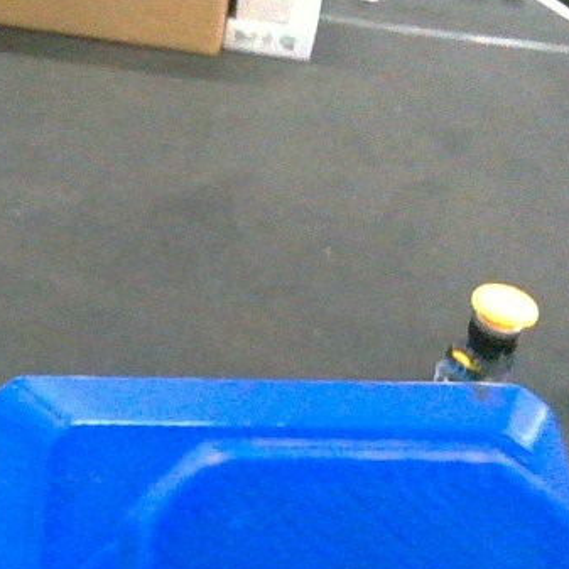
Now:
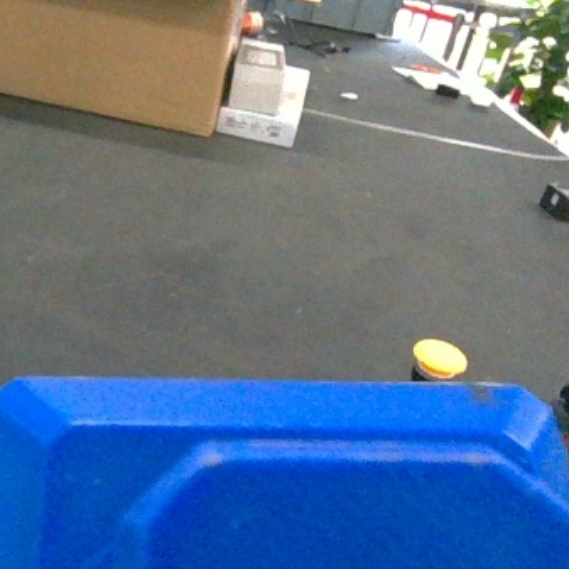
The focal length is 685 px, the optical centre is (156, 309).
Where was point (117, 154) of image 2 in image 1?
[114, 83]
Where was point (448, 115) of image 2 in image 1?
[480, 11]
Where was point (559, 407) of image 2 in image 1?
out of view
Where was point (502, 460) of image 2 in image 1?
on the gripper
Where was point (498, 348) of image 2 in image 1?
[564, 283]
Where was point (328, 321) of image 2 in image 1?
[362, 262]
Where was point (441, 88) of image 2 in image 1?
out of view
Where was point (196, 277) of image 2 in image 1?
[208, 220]
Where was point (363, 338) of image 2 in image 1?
[404, 280]
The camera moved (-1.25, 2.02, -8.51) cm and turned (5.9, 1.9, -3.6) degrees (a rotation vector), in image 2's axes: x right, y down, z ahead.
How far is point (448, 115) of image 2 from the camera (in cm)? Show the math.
In image 1: (480, 11)
Lens distortion: small
Corrected for the turn = (480, 11) rotated by (-5.9, -1.9, 3.6) degrees = (456, 114)
Disparity in x = 456 - 448 = 8 px, too small to triangulate
Depth ≈ 173.1 cm
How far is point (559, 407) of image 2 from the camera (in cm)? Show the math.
In image 1: out of view, so can't triangulate
Depth ≈ 55.6 cm
